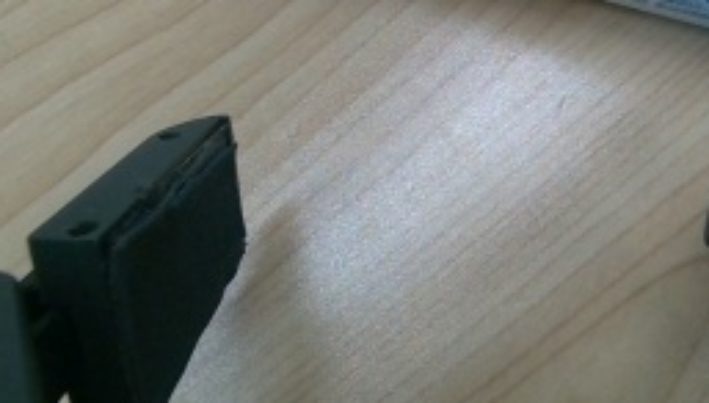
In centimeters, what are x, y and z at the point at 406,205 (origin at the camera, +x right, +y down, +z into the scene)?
(1.1, 0.1, 11.9)

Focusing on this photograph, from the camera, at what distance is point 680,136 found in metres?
0.115

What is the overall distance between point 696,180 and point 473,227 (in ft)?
0.153

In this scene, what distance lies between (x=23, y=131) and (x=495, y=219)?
9.9cm

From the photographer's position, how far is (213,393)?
11.3 cm

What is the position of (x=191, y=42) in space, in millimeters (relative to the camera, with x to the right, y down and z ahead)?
(-35, -35, 135)

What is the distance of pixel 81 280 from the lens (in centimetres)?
7.0

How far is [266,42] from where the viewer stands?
133 mm

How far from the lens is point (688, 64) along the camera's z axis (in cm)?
12.0

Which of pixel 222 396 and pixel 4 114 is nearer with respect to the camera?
pixel 222 396

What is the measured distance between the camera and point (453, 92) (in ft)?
0.409

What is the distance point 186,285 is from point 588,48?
0.094 m

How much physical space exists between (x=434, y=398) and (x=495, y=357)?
0.013m

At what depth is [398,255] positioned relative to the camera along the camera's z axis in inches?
4.56

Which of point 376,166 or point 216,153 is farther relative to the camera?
point 376,166

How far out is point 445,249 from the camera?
0.377 feet

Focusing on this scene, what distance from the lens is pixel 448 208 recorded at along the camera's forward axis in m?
0.117

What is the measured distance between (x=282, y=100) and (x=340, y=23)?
0.073 feet

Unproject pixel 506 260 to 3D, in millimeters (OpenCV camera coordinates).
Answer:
(29, 11, 113)

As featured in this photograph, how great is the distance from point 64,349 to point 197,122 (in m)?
0.037
